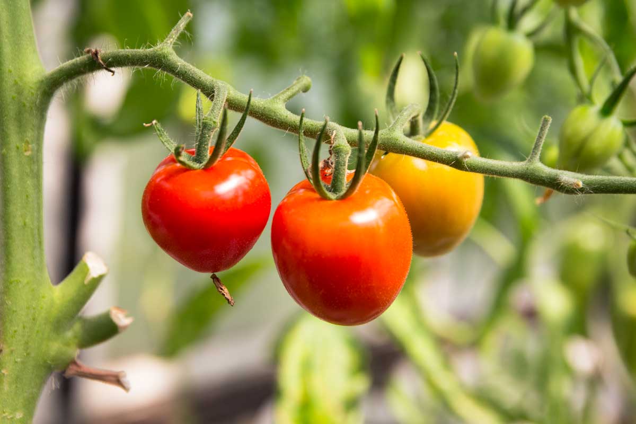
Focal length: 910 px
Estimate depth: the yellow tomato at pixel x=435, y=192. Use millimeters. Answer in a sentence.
I'd say 289 millimetres.
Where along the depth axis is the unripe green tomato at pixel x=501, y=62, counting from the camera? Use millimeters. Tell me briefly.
Roughly 378 millimetres from the viewpoint.
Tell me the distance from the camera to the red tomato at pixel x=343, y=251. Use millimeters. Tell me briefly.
240 millimetres from the camera.
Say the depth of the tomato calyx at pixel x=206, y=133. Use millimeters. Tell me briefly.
Estimated at 239 millimetres.
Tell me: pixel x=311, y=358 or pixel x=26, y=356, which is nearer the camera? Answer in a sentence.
Pixel x=26, y=356 is nearer.
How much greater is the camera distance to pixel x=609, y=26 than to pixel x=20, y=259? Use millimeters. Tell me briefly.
By about 155 millimetres.
